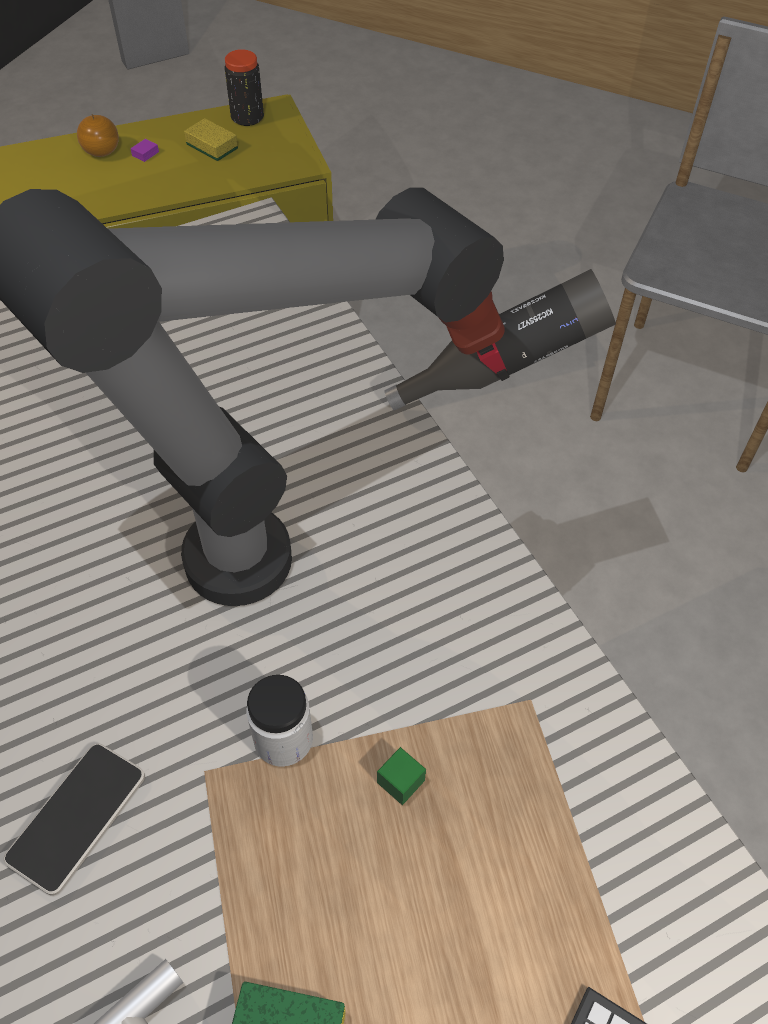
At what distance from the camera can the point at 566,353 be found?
263.7cm

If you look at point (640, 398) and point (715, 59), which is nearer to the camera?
point (715, 59)

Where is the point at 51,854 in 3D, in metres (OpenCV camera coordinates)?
(-0.324, 0.333, 0.943)

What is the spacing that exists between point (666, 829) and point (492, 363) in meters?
0.550

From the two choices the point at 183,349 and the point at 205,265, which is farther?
the point at 183,349

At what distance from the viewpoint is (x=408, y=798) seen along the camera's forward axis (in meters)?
0.984

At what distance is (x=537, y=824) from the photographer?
3.190 ft

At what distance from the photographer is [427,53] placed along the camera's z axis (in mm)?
3536

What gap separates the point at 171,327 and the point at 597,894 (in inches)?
36.67

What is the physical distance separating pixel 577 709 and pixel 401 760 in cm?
20.8

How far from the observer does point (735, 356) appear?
2.635 meters

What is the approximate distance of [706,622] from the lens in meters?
2.147

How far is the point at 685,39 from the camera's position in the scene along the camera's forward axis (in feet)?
10.344

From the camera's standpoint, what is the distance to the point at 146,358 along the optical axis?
78.6 cm

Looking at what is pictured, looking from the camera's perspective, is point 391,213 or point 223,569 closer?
point 391,213

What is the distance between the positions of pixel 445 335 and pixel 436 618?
168.0 cm

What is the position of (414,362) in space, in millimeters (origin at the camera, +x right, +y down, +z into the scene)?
(82, -403, 2612)
